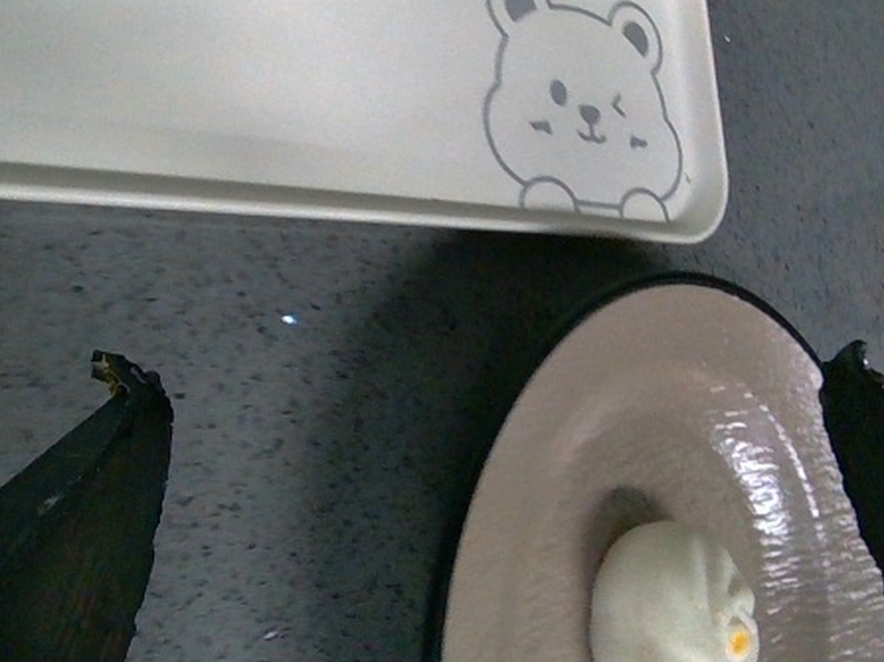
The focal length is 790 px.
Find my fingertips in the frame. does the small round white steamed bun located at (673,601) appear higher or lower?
Lower.

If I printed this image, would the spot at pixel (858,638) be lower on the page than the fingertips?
Yes.

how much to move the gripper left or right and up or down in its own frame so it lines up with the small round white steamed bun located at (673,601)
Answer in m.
Right: 0.065 meters; down: 0.140 meters.

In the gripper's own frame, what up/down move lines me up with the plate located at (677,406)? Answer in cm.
Down: 12.4 centimeters.

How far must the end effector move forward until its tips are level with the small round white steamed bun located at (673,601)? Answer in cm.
6.3 centimeters.

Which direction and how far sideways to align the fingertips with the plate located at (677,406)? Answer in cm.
Right: 8.1 centimeters.

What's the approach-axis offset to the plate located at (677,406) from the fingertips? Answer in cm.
12.7 centimeters.

